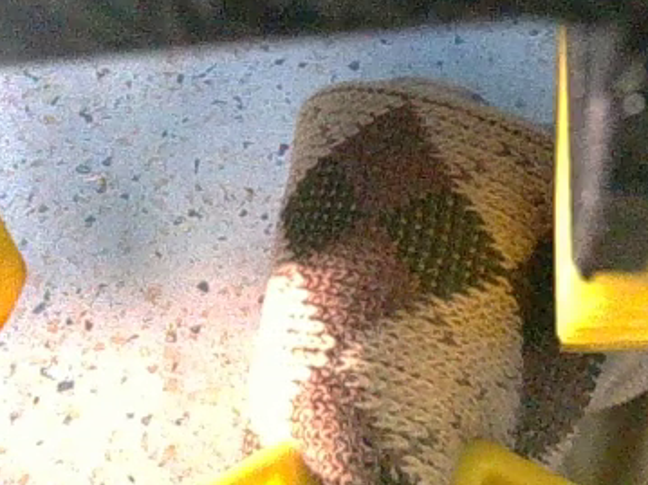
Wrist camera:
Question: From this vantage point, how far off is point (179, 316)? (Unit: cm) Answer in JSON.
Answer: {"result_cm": 15.2}

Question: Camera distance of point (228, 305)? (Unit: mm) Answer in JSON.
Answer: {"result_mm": 150}

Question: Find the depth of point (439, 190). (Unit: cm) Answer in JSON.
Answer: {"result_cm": 9.0}

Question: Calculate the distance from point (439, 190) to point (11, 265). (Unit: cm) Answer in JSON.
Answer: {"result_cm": 8.0}

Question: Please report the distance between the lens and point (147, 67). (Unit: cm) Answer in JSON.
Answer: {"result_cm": 18.3}

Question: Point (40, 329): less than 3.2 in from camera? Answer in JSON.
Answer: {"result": false}

